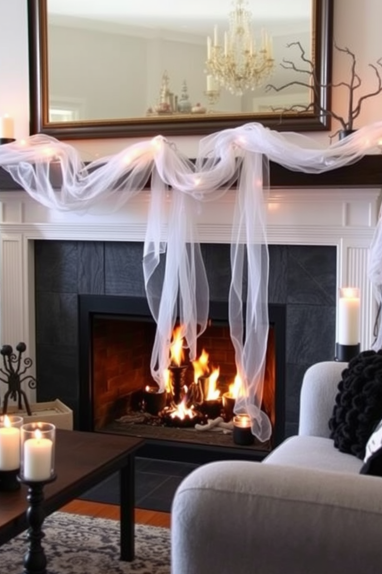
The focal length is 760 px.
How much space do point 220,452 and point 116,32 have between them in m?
1.90

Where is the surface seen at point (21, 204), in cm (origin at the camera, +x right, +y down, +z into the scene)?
(-77, -38, 346)

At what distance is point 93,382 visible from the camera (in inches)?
139

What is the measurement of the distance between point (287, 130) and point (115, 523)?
166 centimetres

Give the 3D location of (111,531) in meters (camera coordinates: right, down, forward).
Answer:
(-0.27, 0.85, 2.65)

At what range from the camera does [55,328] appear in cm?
353

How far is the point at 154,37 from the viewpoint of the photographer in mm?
3281

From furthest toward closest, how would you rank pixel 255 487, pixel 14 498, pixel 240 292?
1. pixel 240 292
2. pixel 14 498
3. pixel 255 487

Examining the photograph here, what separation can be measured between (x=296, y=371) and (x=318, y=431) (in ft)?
2.66

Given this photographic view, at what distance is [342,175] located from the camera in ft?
9.25

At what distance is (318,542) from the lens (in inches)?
51.1

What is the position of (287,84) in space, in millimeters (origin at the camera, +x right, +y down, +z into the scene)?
(394, -827, 3081)

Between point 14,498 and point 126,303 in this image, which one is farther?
point 126,303

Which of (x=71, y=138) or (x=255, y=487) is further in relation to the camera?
(x=71, y=138)

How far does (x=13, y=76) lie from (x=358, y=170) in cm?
170

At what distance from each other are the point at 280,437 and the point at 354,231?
0.93 metres

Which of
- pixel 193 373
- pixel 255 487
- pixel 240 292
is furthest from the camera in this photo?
pixel 193 373

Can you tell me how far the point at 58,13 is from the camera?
3392 mm

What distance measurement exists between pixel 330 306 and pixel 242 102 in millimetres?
920

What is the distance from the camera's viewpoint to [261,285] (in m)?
2.94

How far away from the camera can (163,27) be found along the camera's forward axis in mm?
3270

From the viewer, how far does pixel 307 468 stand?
4.66ft

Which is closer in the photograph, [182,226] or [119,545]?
[119,545]
